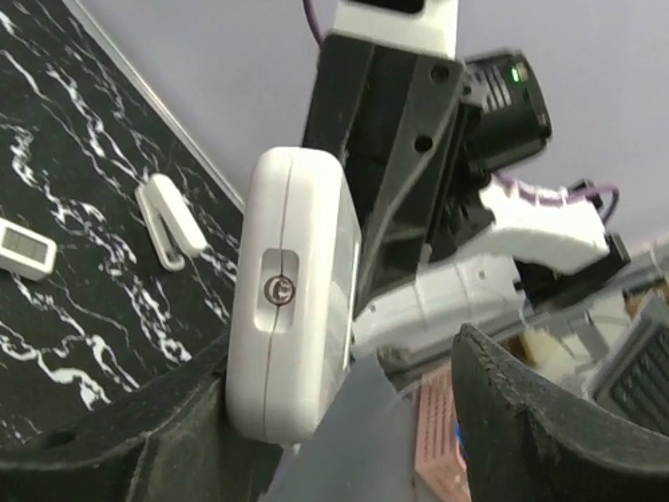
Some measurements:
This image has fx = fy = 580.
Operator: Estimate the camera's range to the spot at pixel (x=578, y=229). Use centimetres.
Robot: 50.2
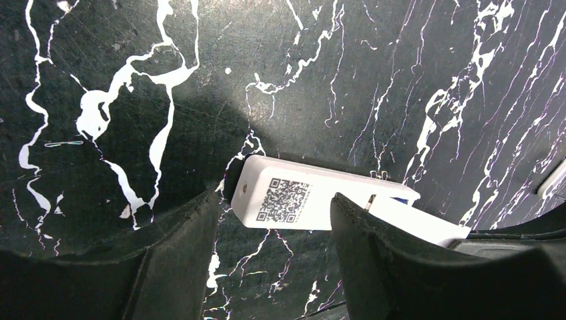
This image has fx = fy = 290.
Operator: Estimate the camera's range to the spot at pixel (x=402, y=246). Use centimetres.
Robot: 7.9
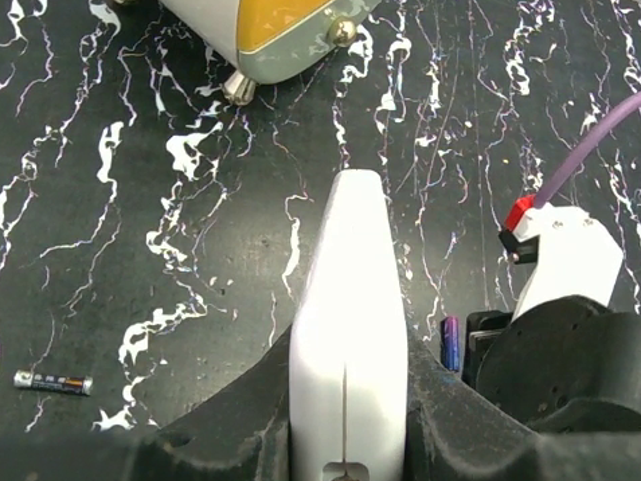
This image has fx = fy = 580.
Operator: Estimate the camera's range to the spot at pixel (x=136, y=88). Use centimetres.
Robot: 46.4
